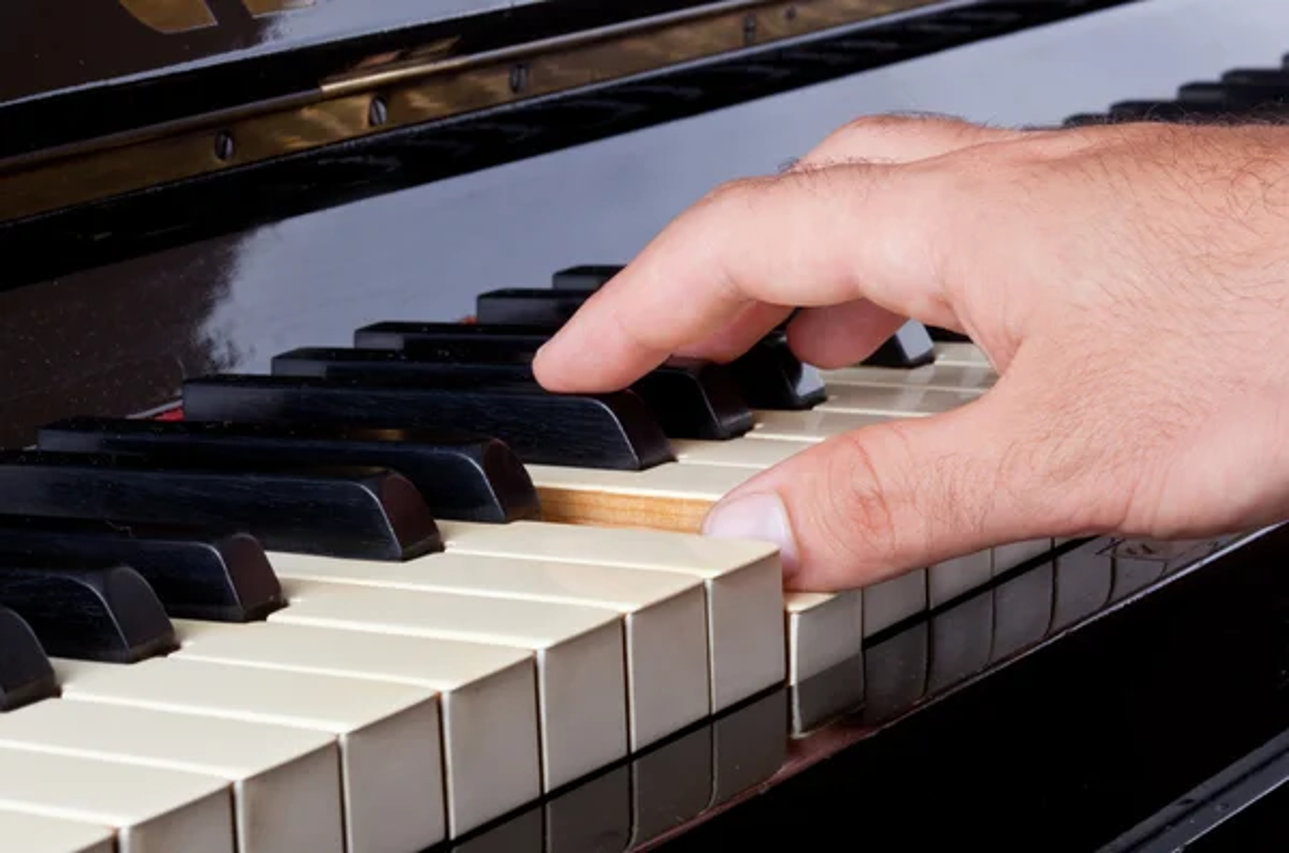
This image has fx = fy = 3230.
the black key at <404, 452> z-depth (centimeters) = 55
